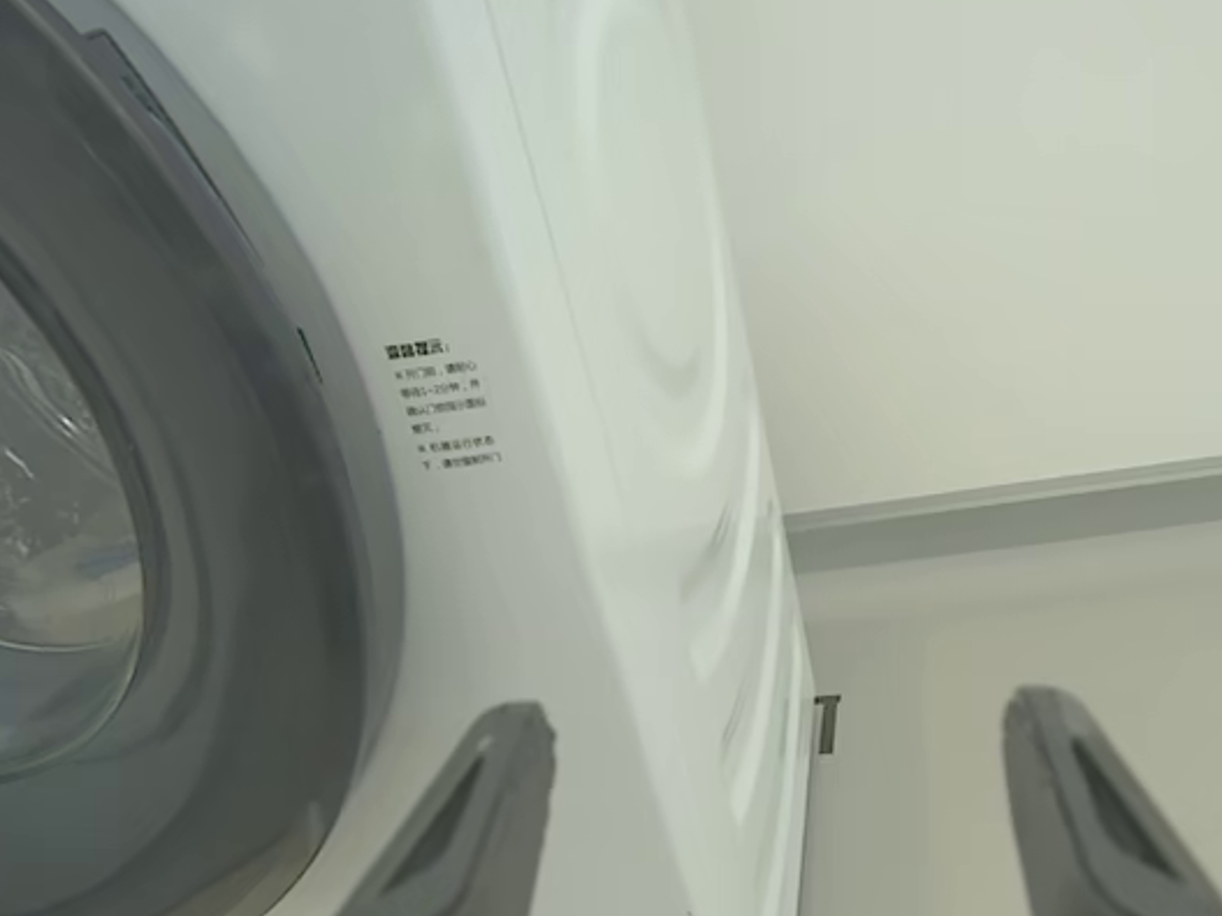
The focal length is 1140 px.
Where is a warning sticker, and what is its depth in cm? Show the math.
Position in the image: (441, 390)
Edge pixels: (427, 339), (460, 469)
Size in pixels = √((460 − 427)² + (469 − 339)²) = 134 px
True size ≈ 4.6 cm
Distance = focal length × true size / size in pixels = 1140 × 4.6 / 134 = 39.1 cm
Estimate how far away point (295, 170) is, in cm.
36.1
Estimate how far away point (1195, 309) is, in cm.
102.2
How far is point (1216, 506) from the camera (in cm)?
116.9
